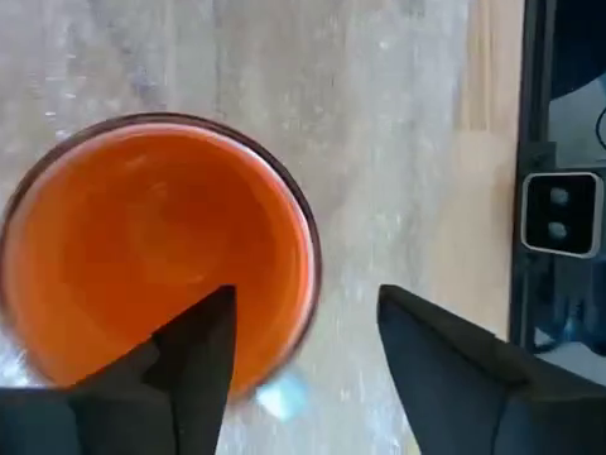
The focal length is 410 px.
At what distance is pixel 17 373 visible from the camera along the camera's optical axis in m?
0.219

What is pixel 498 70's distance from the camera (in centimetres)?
28.1

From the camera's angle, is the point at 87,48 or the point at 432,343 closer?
the point at 432,343

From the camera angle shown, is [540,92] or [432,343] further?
[540,92]

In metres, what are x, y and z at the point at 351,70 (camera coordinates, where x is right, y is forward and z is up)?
(0.030, 0.259, 0.098)

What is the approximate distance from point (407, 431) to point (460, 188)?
16.8cm

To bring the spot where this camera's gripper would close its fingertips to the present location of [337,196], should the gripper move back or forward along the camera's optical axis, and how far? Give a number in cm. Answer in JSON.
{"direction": "forward", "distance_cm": 15.2}

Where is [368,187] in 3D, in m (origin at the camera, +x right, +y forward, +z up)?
(0.041, 0.266, 0.025)

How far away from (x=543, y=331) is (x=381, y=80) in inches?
7.81

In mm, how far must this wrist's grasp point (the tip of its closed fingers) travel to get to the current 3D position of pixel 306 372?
169

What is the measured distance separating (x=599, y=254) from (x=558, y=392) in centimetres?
19.8

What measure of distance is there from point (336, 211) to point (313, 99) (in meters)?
0.071

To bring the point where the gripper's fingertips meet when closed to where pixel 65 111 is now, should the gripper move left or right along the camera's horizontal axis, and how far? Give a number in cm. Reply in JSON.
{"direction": "left", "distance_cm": 13.5}

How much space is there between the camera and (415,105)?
0.271 meters

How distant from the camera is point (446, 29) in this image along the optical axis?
0.893ft

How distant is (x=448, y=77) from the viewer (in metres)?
0.275

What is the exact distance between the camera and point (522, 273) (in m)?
0.281

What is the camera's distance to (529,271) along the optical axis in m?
0.280

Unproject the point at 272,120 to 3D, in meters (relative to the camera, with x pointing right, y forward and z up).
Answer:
(-0.019, 0.248, 0.065)

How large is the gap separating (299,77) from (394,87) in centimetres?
6.2

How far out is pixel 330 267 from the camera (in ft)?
0.863

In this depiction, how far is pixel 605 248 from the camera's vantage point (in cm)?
21.9

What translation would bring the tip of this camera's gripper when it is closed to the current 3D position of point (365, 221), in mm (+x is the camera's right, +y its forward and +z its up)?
(38, 157, 24)

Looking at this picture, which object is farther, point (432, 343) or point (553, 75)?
point (553, 75)

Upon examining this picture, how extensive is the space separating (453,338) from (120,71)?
0.742 feet
